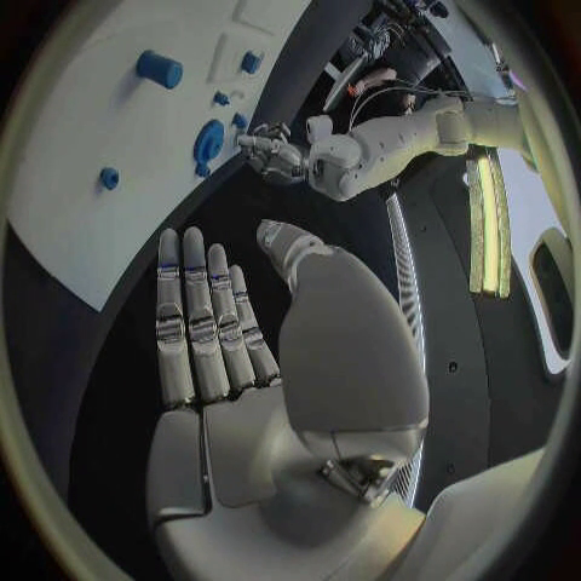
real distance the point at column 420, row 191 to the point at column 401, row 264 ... 116.4 centimetres
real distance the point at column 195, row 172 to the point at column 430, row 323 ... 179.6 centimetres
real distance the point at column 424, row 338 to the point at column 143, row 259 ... 180.7 centimetres
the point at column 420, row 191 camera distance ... 183.0 centimetres
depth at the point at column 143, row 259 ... 20.9 centimetres
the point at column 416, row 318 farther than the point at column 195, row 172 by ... 105.6 centimetres
